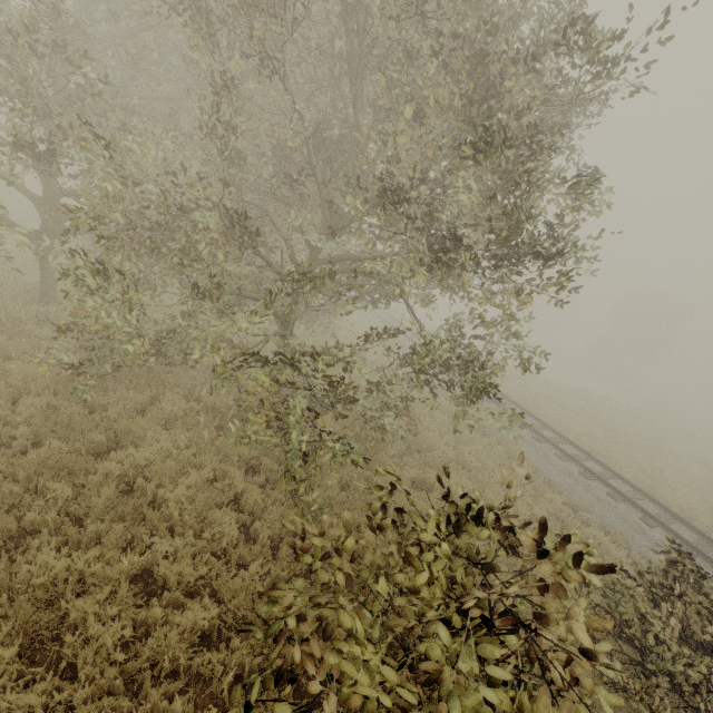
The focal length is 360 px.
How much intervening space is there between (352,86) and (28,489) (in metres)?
9.06

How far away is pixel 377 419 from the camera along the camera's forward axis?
780 cm

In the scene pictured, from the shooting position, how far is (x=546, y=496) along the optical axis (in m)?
10.5

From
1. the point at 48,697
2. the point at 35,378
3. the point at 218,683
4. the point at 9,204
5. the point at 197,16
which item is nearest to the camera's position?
the point at 48,697

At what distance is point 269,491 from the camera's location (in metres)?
7.02

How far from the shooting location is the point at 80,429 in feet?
21.2

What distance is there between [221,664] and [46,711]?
1657mm

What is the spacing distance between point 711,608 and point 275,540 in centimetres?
616

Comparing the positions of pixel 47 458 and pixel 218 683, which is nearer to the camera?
pixel 218 683

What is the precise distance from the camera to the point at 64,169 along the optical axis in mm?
22594

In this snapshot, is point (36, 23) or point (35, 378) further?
point (35, 378)

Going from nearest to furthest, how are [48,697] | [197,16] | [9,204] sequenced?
[48,697] < [197,16] < [9,204]

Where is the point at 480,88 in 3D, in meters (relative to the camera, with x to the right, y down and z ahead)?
(1.77, -3.81, 5.07)

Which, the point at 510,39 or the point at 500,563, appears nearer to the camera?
the point at 510,39

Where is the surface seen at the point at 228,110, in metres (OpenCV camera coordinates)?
(-2.92, -5.63, 8.17)

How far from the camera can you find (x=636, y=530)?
10.3m

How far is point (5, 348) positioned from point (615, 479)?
735 inches

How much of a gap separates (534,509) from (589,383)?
33.8 meters

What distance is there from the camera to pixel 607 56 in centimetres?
418

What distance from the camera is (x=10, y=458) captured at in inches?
232

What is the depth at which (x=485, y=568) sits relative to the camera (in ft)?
8.99

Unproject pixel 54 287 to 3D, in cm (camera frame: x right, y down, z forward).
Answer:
(-876, -198, 1032)
